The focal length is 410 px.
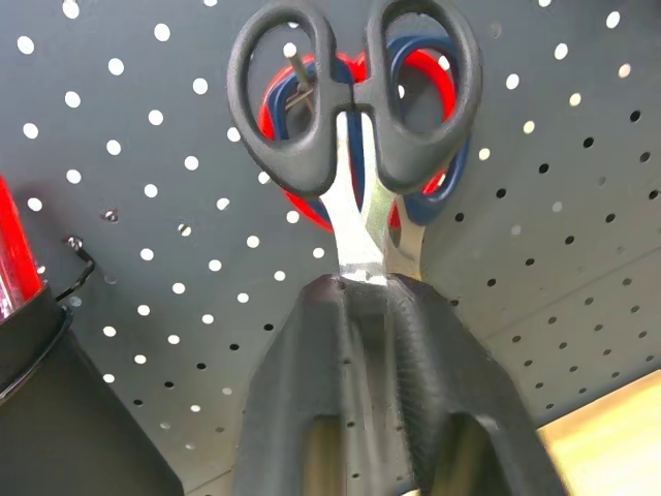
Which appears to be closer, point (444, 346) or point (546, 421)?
point (444, 346)

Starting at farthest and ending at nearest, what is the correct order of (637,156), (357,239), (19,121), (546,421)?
1. (546,421)
2. (637,156)
3. (19,121)
4. (357,239)

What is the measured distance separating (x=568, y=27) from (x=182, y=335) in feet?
0.722

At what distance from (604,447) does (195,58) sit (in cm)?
31.0

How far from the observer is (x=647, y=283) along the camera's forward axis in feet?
0.753

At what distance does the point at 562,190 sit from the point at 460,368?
0.171 metres

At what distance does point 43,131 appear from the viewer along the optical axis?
153mm

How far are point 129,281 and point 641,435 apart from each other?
304 millimetres

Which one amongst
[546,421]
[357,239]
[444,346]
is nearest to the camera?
[444,346]

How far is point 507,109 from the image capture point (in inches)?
6.83

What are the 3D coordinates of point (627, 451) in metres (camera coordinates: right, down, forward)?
(0.180, 0.123, 0.240)

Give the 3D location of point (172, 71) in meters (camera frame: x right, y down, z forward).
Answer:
(-0.059, -0.066, 0.149)

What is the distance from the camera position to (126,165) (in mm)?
162

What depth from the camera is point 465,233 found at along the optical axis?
0.201 m

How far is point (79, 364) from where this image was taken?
129 mm

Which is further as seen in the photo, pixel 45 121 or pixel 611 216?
pixel 611 216

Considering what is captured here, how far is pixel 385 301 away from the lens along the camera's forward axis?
85 millimetres

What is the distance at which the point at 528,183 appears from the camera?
19.1 centimetres

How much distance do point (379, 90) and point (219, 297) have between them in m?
0.141

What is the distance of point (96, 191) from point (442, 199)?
14.3cm

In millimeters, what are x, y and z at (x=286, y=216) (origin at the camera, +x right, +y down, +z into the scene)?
(-19, -14, 178)

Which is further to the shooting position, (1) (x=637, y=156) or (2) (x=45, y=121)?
(1) (x=637, y=156)

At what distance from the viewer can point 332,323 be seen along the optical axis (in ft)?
0.216
